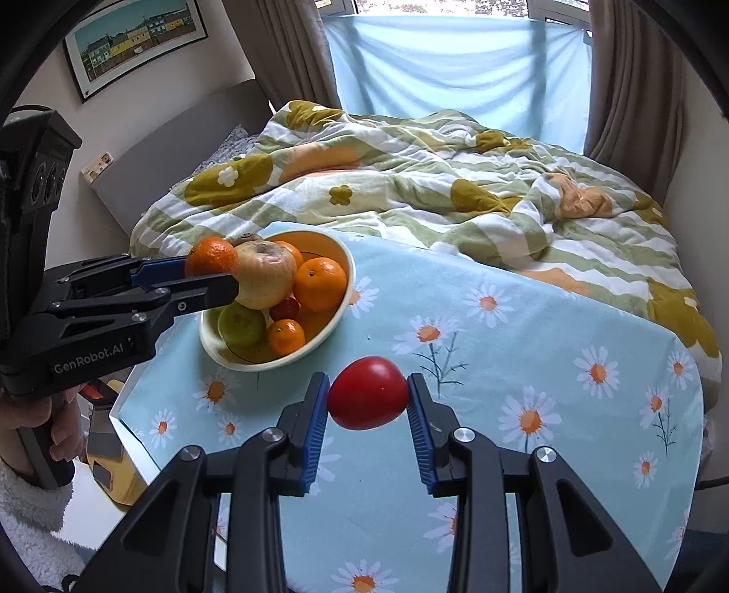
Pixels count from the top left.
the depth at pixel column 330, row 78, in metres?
about 1.066 m
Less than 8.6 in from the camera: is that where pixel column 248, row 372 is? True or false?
false
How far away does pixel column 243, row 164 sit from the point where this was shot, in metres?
about 0.797 m
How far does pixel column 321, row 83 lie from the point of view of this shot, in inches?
about 42.9 in
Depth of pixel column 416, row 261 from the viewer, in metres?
about 0.335 m
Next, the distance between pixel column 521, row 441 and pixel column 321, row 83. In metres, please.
about 1.627 m
